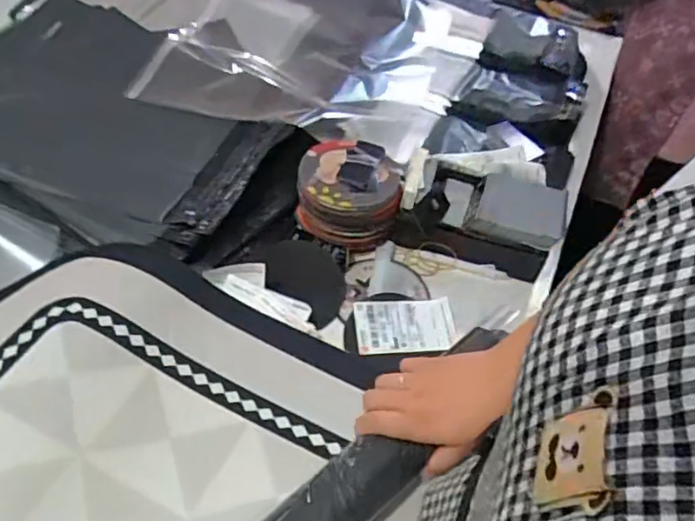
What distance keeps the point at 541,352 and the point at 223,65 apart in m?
0.951

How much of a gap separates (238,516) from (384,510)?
5.13 inches

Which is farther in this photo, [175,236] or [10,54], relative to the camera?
[10,54]

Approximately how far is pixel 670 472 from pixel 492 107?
0.986 metres

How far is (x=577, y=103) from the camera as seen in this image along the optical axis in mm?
1126

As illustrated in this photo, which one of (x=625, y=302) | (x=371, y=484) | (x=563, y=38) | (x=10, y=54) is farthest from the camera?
(x=563, y=38)

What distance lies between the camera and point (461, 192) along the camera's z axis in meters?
0.900

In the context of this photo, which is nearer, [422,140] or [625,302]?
[625,302]

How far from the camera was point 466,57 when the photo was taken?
1.167 meters

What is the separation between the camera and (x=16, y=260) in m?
0.797

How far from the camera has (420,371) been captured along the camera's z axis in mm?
596

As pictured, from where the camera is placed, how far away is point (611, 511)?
193 mm

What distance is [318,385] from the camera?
26.13 inches

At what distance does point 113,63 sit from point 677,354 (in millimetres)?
1012

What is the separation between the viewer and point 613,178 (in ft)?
4.486

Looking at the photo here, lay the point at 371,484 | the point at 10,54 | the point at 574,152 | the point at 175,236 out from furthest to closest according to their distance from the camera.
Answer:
the point at 574,152
the point at 10,54
the point at 175,236
the point at 371,484

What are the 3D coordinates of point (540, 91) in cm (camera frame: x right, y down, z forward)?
(35.6, -31.0, 112.1)

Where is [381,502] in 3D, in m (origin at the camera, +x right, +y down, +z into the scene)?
(0.031, 0.217, 0.550)

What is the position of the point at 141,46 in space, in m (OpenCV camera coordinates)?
(-0.356, -0.371, 1.072)

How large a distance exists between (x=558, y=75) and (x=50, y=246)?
912 mm

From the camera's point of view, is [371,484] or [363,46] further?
[363,46]

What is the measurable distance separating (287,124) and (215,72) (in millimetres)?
216

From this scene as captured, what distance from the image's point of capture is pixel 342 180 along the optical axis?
2.806 ft
